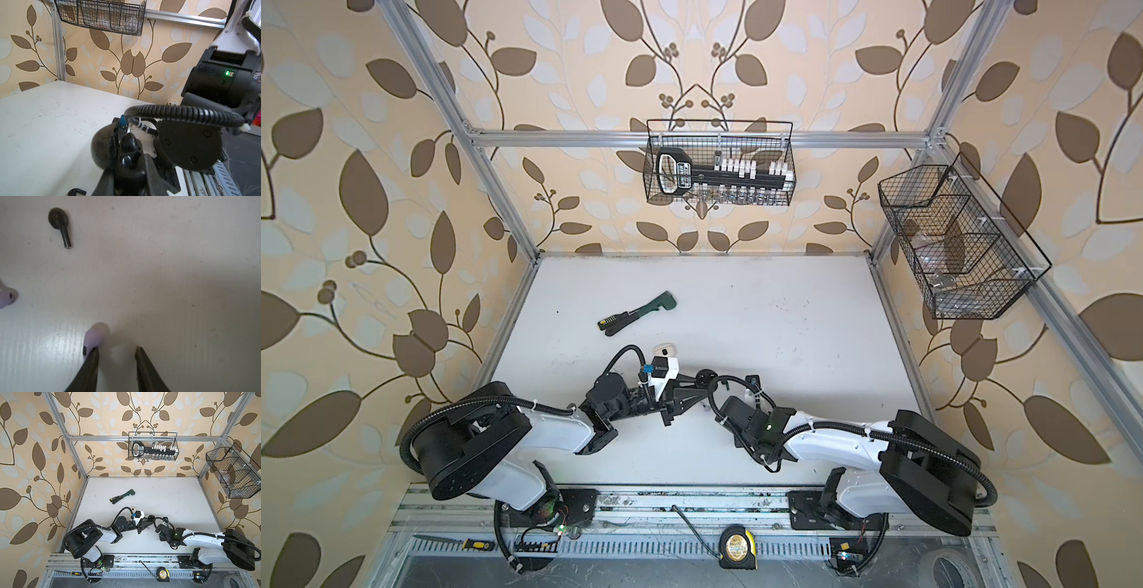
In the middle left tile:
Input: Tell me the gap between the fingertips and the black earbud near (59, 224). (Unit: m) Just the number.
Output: 0.114
